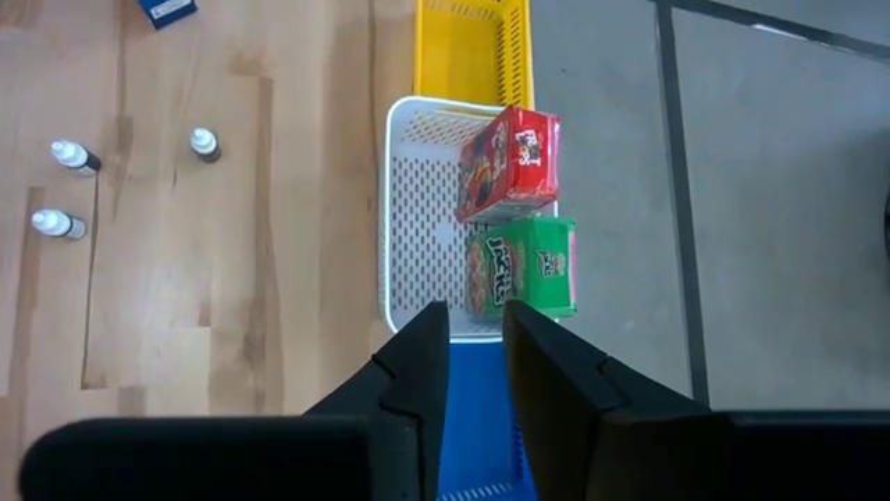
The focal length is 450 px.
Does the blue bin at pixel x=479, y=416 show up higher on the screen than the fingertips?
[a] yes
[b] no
[b] no
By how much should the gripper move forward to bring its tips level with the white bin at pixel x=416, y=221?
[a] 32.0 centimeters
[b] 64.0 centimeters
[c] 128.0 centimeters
[a] 32.0 centimeters
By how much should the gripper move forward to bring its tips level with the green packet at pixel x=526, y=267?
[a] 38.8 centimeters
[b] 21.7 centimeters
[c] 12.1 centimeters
[b] 21.7 centimeters
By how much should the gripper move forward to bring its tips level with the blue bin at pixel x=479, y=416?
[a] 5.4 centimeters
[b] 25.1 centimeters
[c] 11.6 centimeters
[b] 25.1 centimeters
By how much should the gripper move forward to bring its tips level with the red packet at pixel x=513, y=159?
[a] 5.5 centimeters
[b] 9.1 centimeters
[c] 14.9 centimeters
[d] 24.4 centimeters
[d] 24.4 centimeters
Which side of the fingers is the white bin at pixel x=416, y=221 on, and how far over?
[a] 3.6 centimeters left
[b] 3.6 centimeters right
[a] 3.6 centimeters left
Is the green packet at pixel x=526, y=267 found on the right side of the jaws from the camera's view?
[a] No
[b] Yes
[b] Yes
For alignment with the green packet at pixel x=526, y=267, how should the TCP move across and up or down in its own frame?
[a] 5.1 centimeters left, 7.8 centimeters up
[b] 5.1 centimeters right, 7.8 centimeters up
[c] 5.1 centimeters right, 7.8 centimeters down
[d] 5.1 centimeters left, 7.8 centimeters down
[c] 5.1 centimeters right, 7.8 centimeters down
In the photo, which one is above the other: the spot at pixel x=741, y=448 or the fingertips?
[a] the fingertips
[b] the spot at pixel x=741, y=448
[a] the fingertips
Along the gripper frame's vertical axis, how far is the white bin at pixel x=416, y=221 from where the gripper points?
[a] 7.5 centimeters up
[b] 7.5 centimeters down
[b] 7.5 centimeters down
